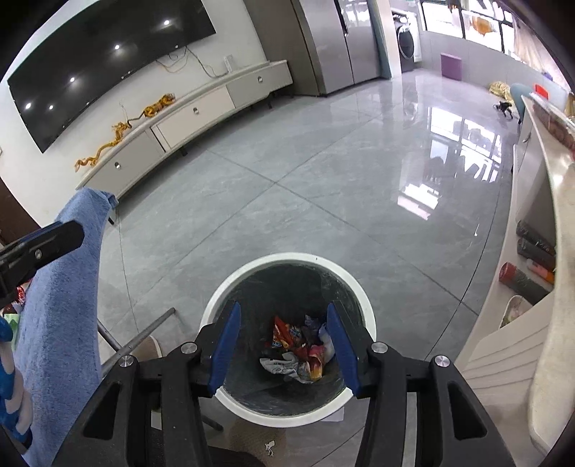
Query: Can you tell how far the point at (153,280) is from the camera, in metres? A rough figure will do. Number only.
Result: 0.77
Query: What's the camera depth reading for the point at (121,223), in metres? A rough figure will do. Number only.
Result: 1.15
Query: Estimate how far the point at (121,223) lies from the bin seen at (359,287) in the physical scene. Report lengths in metres. A rough figure will do. Number only.
Result: 1.47
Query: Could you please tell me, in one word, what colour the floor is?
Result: Grey
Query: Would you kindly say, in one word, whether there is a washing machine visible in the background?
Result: Yes
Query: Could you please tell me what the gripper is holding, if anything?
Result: The gripper is not holding anything.
Query: Let me know the depth of the bin seen at (359,287). Report lengths in metres. A rough figure will do. Number only.
Result: 0.28
